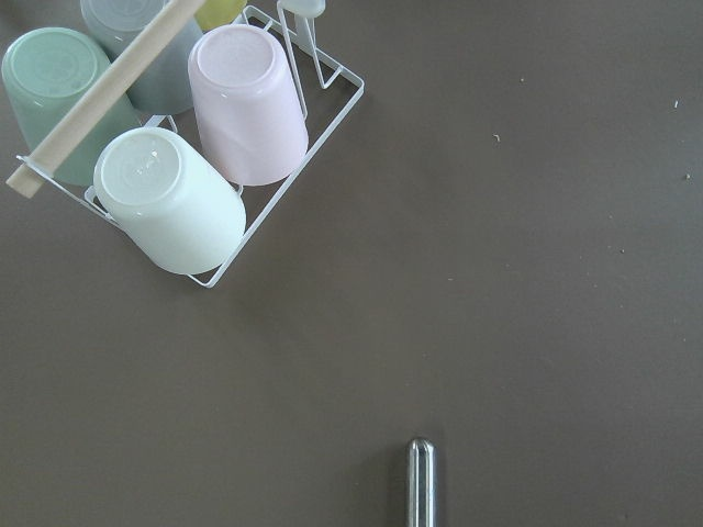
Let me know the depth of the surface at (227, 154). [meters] 0.329
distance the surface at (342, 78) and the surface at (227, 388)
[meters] 0.291
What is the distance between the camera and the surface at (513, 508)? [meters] 0.408
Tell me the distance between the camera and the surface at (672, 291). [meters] 0.444
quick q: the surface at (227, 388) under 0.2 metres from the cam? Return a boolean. False
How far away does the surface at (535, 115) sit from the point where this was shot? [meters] 0.469
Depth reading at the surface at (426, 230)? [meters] 0.446
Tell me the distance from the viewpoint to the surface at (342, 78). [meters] 0.468
